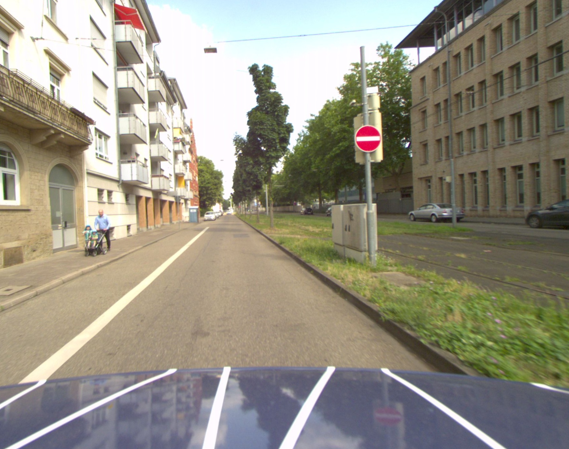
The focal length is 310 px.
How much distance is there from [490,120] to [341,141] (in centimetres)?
1566

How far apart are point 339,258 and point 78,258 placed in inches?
367

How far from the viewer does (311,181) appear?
66.5m

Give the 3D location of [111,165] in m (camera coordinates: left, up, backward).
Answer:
(9.82, 3.34, -15.70)

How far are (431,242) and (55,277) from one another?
43.7 feet

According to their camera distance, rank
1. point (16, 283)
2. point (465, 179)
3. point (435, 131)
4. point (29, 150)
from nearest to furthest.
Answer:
1. point (16, 283)
2. point (29, 150)
3. point (465, 179)
4. point (435, 131)

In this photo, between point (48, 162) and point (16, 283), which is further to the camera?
point (48, 162)

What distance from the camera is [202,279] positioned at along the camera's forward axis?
740 centimetres

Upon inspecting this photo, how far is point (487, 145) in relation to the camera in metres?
26.7

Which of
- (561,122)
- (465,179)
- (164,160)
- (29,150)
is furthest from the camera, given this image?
(465,179)

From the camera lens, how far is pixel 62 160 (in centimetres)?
1075

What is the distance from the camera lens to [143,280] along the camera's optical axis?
23.8 ft

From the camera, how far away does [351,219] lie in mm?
7959

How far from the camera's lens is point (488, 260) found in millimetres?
9399

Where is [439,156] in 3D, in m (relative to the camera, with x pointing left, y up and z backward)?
(-13.71, 6.37, -31.60)

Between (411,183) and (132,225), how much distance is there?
34.1m

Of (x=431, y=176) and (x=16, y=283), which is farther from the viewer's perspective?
(x=431, y=176)

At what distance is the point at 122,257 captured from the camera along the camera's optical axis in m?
11.0

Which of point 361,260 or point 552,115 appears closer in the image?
point 361,260

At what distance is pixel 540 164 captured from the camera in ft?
73.3

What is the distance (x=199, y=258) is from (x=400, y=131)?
114 ft

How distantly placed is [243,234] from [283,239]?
5.81 meters

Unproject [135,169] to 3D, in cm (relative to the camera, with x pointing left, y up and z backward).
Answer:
(907, 333, -1710)
